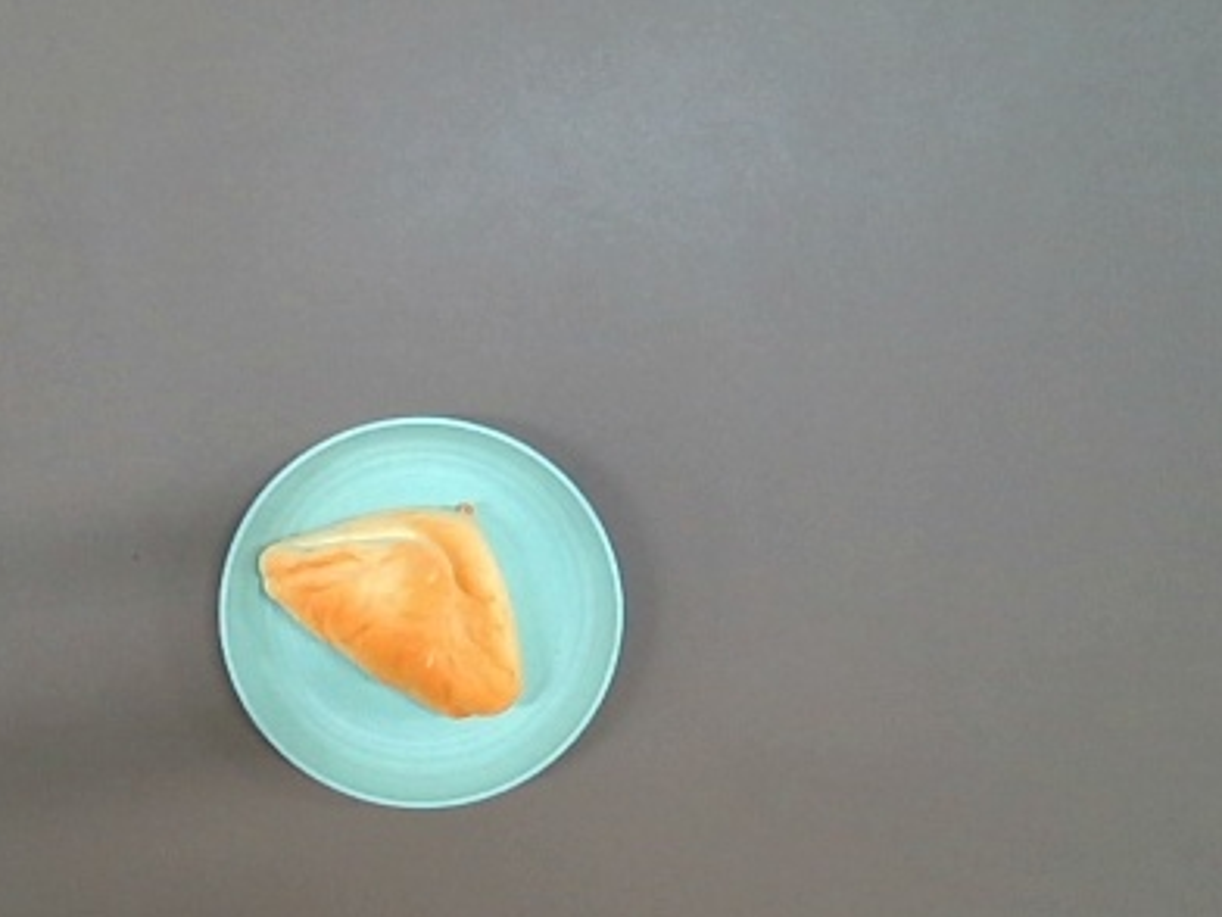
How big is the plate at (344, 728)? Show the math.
Real span ≈ 20.0 cm
Edge pixels: (219, 612), (621, 612)
Span in pixels = 621 - 219 = 402 px
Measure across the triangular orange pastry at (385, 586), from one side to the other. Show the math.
Real span ≈ 9.1 cm
Edge pixels: (368, 515), (413, 697)
Span in pixels = sqrt((413 - 368)^2 + (697 - 515)^2) = 187 px
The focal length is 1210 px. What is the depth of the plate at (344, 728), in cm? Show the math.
Depth = focal length * real span / span in pixels = 1210 * 20.0 / 402 = 60.2 cm
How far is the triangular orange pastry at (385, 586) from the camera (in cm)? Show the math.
Depth = focal length * real span / span in pixels = 1210 * 9.1 / 187 = 58.9 cm
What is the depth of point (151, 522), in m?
0.608
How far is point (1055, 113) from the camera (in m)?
0.574
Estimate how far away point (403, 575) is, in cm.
57.1
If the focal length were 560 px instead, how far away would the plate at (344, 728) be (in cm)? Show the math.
Depth = focal length * real span / span in pixels = 560 * 20.0 / 402 = 27.9 cm
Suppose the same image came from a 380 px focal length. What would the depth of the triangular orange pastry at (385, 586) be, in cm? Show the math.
Depth = focal length * real span / span in pixels = 380 * 9.1 / 187 = 18.5 cm
